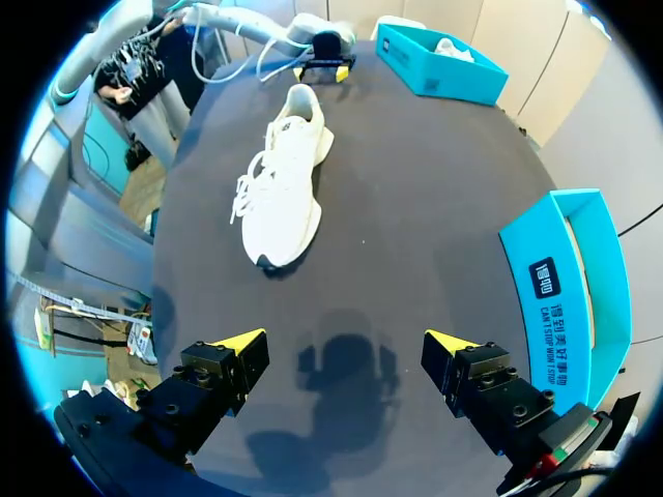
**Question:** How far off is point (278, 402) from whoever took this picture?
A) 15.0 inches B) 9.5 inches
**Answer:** B)

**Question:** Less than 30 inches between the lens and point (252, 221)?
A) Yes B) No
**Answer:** A)

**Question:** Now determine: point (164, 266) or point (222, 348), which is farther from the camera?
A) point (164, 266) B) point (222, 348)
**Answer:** A)

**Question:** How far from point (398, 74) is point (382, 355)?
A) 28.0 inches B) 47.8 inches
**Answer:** A)

